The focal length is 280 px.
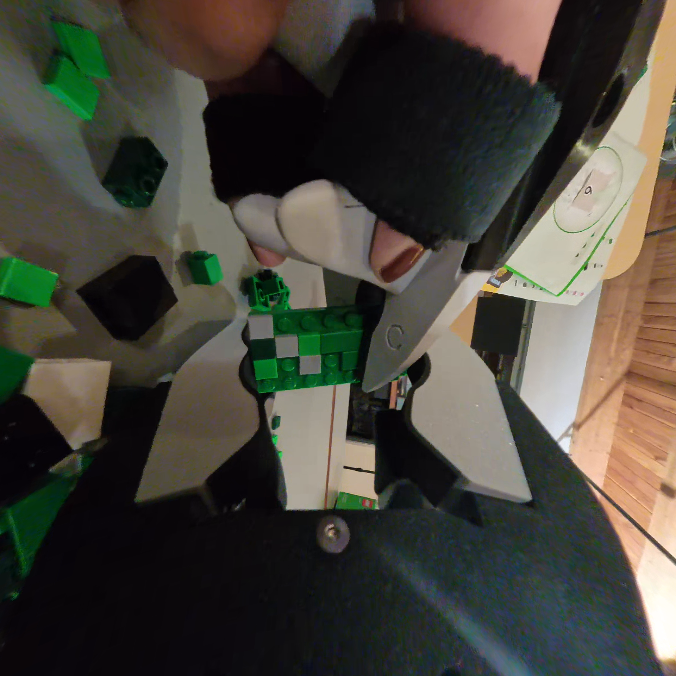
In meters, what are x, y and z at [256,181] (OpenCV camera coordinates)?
(-0.021, -0.040, 0.073)

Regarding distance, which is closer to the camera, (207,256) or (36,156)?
(36,156)

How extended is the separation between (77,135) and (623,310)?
14.792 ft

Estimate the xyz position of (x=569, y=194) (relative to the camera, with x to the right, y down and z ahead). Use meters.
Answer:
(0.252, -0.156, 0.310)

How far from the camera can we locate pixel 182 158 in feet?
0.321

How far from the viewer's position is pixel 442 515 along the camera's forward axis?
0.052 metres

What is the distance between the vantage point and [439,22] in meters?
0.039

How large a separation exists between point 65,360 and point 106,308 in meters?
0.015

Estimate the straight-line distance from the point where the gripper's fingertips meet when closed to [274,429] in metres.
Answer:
0.102

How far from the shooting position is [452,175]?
4.7cm

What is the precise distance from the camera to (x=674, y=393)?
270.0cm

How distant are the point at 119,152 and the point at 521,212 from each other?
0.338 ft

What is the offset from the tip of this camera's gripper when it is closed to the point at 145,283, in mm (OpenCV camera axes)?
(-53, -6, -64)

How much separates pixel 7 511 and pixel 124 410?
0.092 ft

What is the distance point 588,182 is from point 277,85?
391 millimetres

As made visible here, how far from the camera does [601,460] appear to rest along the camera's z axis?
11.159ft

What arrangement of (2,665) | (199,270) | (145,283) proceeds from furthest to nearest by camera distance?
(199,270), (145,283), (2,665)

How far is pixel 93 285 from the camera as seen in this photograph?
0.071 meters

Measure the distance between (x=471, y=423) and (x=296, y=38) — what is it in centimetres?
9.0

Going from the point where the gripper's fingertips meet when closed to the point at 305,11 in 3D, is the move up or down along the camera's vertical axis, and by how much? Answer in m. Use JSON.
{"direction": "up", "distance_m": 0.044}

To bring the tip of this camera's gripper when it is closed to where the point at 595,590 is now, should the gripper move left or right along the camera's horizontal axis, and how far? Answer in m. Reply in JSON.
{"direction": "right", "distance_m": 0.043}

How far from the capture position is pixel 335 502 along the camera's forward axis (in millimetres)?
543

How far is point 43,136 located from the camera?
6.1 cm

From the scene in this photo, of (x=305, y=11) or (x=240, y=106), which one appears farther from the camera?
(x=240, y=106)

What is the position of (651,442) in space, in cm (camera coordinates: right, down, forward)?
(318.2, 106.3, 287.9)

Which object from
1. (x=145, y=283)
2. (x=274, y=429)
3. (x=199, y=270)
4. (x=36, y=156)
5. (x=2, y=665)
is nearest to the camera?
(x=2, y=665)
